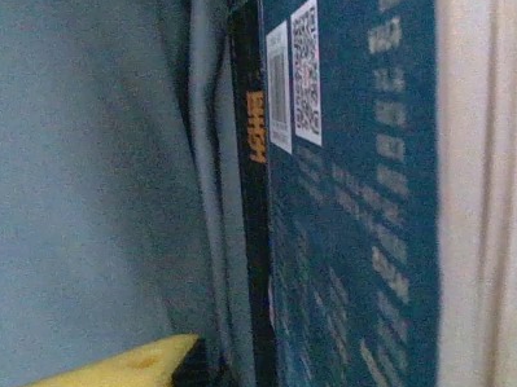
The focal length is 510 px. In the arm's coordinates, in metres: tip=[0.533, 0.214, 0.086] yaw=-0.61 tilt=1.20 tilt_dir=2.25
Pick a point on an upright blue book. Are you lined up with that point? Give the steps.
Upright blue book: at (349, 176)
Spot straight below the gripper: (324, 358)
Error right in the picture ≈ 0.016 m
Error up in the picture ≈ 0.038 m
Picture right, in the arm's axes = (cos(yaw), sin(yaw)) = (cos(-0.61), sin(-0.61)) = (0.820, -0.573)
Picture up, in the arm's axes = (-sin(yaw), cos(yaw)) = (0.573, 0.820)
Move = error right * picture right + error up * picture up = 0.016 * (0.820, -0.573) + 0.038 * (0.573, 0.820) = (0.035, 0.022) m
Target = tip + move = (0.533, 0.214) + (0.035, 0.022) = (0.568, 0.236) m
Distance to move = sqrt(0.035^2 + 0.022^2) = 0.041 m
Lined up (within 0.02 m)? 0.041 >= 0.02, so no
